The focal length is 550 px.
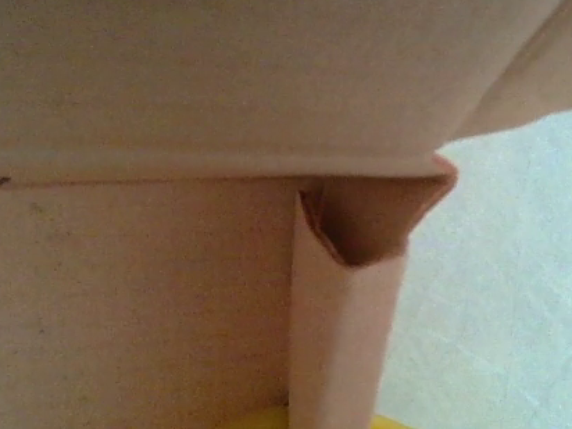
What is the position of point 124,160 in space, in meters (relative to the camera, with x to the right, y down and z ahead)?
(-0.023, -0.008, 0.079)

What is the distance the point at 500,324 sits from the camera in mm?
104

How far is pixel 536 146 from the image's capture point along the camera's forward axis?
3.94 inches

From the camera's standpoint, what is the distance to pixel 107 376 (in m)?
0.083

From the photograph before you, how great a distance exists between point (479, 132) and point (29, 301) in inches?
3.07

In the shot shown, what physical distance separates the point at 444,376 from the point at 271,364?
35 mm

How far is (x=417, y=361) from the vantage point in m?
0.100

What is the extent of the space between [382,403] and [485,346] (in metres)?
0.023

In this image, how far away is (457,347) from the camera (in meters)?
0.102

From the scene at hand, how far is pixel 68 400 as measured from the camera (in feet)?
0.268

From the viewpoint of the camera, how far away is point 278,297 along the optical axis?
8.9cm

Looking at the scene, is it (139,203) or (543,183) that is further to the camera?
(543,183)

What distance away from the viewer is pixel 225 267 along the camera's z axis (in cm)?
8.6

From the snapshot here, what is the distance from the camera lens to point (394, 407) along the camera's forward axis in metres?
0.100

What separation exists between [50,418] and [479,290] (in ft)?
0.250

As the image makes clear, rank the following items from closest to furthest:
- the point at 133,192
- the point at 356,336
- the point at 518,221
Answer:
the point at 356,336 → the point at 133,192 → the point at 518,221

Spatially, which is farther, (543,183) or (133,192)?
(543,183)

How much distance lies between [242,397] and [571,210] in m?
0.072

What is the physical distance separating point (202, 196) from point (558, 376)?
8.4 centimetres

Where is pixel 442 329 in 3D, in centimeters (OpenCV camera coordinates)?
(2.9, 2.1, 10.0)

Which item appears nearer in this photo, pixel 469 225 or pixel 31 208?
pixel 31 208

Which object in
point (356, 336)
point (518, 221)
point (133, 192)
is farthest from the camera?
point (518, 221)

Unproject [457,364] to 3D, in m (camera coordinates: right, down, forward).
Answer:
(0.033, 0.029, 0.103)
